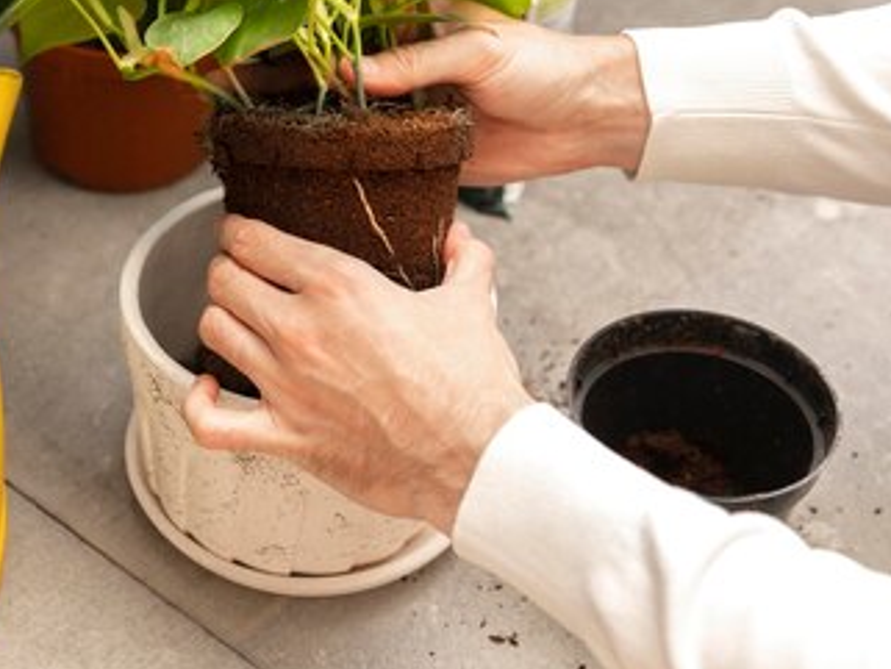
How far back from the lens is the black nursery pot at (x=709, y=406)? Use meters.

1.37

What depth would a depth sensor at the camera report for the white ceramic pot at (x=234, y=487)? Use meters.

1.29

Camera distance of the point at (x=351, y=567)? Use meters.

1.33

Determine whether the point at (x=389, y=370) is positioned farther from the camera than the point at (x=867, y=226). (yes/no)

no

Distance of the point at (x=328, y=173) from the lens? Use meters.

1.21

